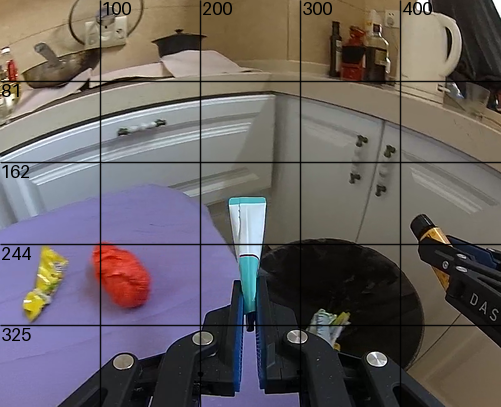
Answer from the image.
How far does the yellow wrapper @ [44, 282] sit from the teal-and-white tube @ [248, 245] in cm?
23.9 cm
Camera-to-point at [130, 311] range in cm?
20.3 cm
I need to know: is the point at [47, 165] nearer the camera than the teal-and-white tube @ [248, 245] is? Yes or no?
no
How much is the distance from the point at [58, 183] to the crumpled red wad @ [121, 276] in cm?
46.4 cm
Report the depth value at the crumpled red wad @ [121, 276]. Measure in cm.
19.4 cm
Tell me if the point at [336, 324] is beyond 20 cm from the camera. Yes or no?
yes
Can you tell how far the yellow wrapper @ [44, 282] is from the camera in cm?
19.8 cm
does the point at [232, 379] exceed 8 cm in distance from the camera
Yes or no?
no
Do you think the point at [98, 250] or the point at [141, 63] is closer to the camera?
the point at [98, 250]
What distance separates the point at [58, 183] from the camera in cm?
48.2 cm
